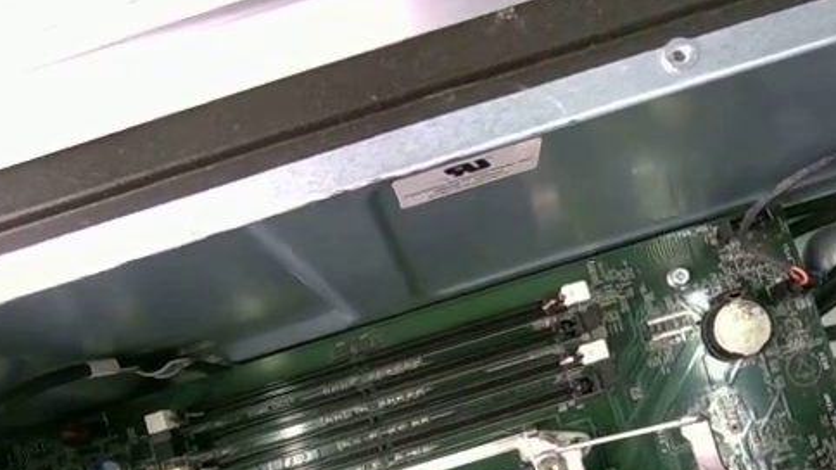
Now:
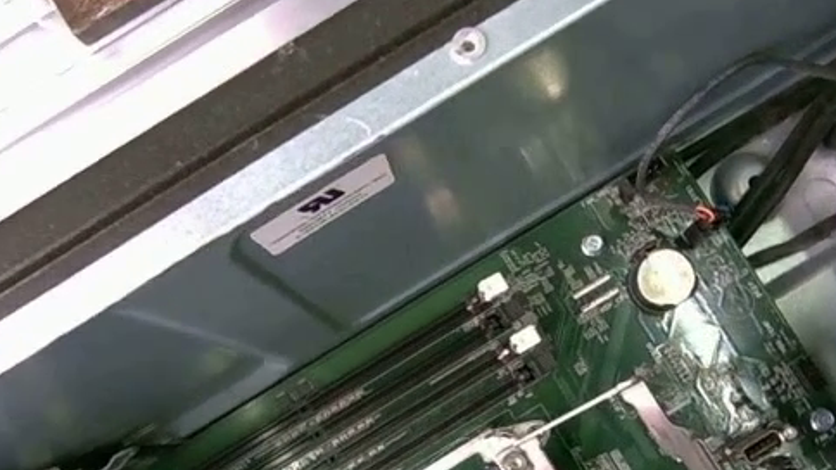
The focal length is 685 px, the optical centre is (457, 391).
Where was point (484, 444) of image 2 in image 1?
[525, 443]
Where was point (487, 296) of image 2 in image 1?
[568, 301]
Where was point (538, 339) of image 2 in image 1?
[606, 355]
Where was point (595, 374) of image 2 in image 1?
[649, 402]
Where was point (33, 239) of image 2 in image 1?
[215, 134]
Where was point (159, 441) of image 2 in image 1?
[210, 359]
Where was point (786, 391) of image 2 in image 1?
[829, 466]
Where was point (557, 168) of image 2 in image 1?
[665, 195]
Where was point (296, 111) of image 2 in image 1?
[498, 75]
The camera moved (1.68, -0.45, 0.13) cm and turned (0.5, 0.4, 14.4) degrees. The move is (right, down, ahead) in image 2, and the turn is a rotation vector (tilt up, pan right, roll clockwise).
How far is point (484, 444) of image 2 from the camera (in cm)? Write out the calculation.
Same point in image 1: (525, 443)
Lens distortion: small
Without the rotation = (525, 443) rotated by (-0.5, -0.4, -14.4) degrees = (532, 431)
Parallax in x = 532 - 484 = 48 px
Pixels from centre = 532 - 457 = 75 px
Depth = (focal length * move right - pixels from centre * move ahead) / parallax = (685 * 1.68 - 75 * 0.13) / 48 = (1150.8 - 9.75) / 48 = 1141.05 / 48 = 23.8 cm
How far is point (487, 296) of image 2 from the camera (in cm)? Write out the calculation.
Same point in image 1: (568, 301)
Lens distortion: small
Without the rotation = (568, 301) rotated by (-0.5, -0.4, -14.4) degrees = (538, 283)
Parallax in x = 538 - 487 = 51 px
Pixels from centre = 538 - 457 = 81 px
Depth = (focal length * move right - pixels from centre * move ahead) / parallax = (685 * 1.68 - 81 * 0.13) / 51 = (1150.8 - 10.53) / 51 = 1140.27 / 51 = 22.4 cm
